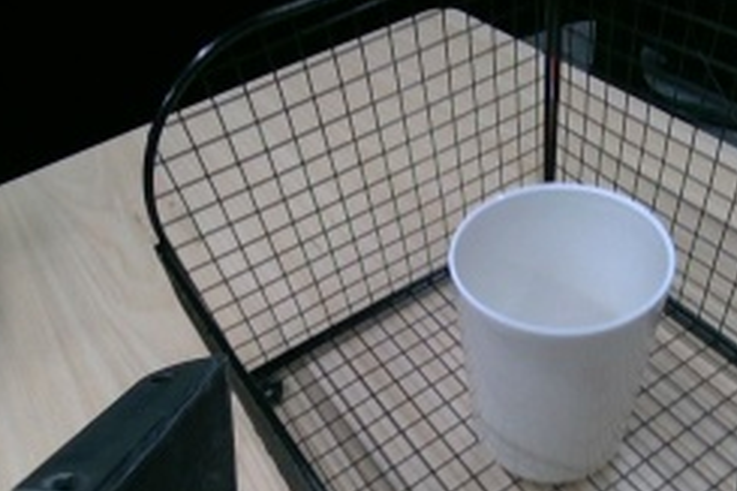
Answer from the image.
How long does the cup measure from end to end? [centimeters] About 11.5 centimetres.
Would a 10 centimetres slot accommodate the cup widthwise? Yes.
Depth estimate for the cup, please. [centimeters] About 26.3 centimetres.
